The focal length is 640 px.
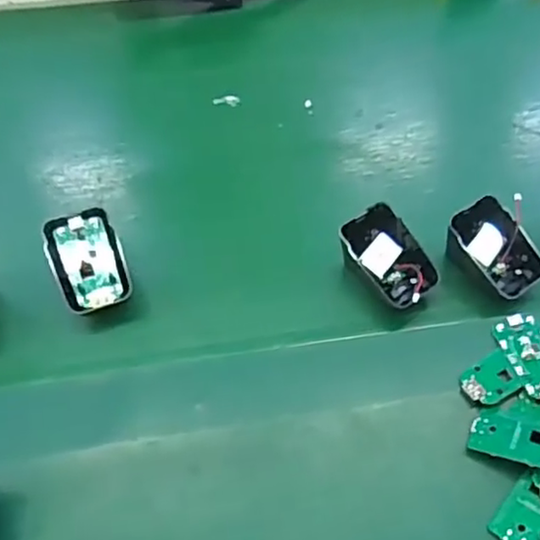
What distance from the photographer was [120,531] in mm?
361

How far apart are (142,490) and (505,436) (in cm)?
21.4

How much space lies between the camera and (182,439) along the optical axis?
1.270ft

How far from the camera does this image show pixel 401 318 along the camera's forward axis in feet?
1.43

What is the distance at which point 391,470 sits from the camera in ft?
1.18

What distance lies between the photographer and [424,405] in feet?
1.25

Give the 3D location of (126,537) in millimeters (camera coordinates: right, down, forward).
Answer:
(-79, 150, 359)

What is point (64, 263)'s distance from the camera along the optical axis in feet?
1.47

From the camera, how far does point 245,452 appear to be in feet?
1.24

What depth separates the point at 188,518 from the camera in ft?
1.19

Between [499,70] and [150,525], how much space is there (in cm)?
64.7

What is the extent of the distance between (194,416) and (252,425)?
0.04 m

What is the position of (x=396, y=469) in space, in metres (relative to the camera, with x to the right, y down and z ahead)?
(0.074, 0.117, 0.360)

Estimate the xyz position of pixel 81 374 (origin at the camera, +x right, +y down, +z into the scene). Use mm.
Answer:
(-124, 72, 445)

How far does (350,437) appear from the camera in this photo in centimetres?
37.2

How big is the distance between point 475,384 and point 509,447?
0.144 feet
